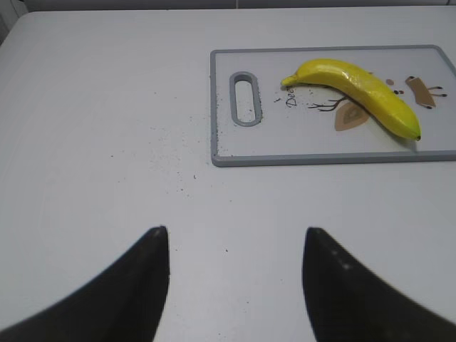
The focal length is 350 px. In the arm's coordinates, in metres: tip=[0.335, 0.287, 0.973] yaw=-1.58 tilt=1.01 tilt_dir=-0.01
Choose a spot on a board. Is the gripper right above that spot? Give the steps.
Board: at (306, 159)
Going straight down, the gripper lands: below the image
Gap right in the image ≈ 0.086 m
Gap up in the image ≈ 0.207 m
Image right, in the arm's axes = (cos(yaw), sin(yaw)) = (cos(-1.58), sin(-1.58)) = (-0.009, -1.000)
Image up, in the arm's axes = (-sin(yaw), cos(yaw)) = (1.000, -0.009)
Move = gap right × image right + gap up × image up = 0.086 × (-0.009, -1.000) + 0.207 × (1.000, -0.009) = (0.206, -0.088) m
Target = tip + move = (0.335, 0.287) + (0.206, -0.088) = (0.541, 0.199) m
Distance to move = √(0.206² + (-0.088)²) = 0.224 m
Lined up (within 0.02 m)? 0.224 ≥ 0.02, so no
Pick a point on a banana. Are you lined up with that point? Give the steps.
Banana: at (360, 89)
Going straight down, the gripper lands: below the image
Gap right in the image ≈ 0.162 m
Gap up in the image ≈ 0.302 m
Image right, in the arm's axes = (cos(yaw), sin(yaw)) = (cos(-1.58), sin(-1.58)) = (-0.009, -1.000)
Image up, in the arm's axes = (-sin(yaw), cos(yaw)) = (1.000, -0.009)
Move = gap right × image right + gap up × image up = 0.162 × (-0.009, -1.000) + 0.302 × (1.000, -0.009) = (0.301, -0.165) m
Target = tip + move = (0.335, 0.287) + (0.301, -0.165) = (0.636, 0.122) m
Distance to move = √(0.301² + (-0.165)²) = 0.343 m
Lined up (within 0.02 m)? 0.343 ≥ 0.02, so no
